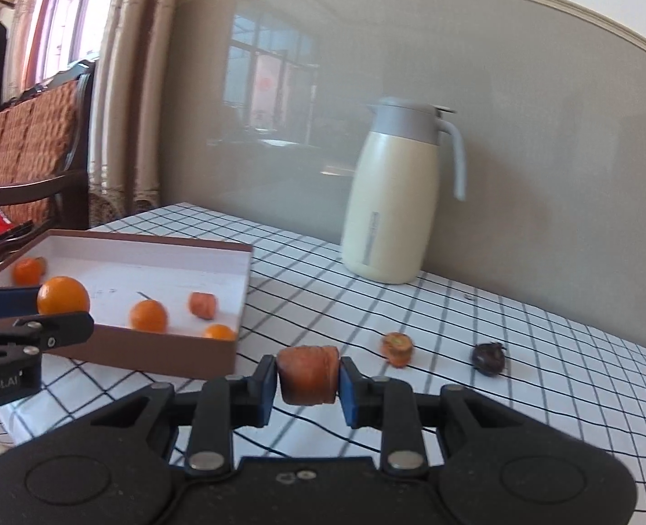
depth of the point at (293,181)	66.5 cm
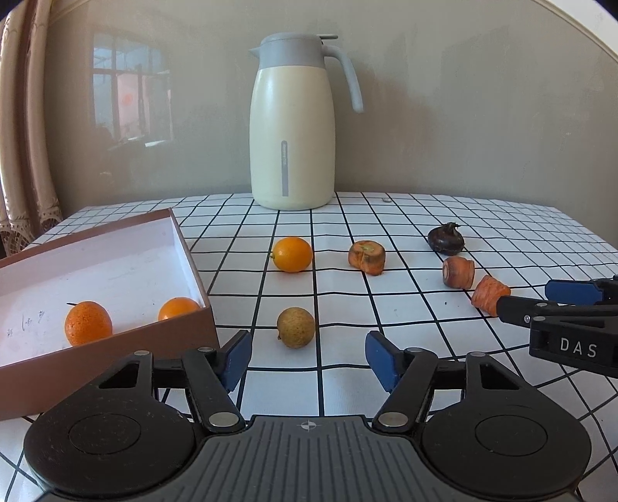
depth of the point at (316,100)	36.3 cm
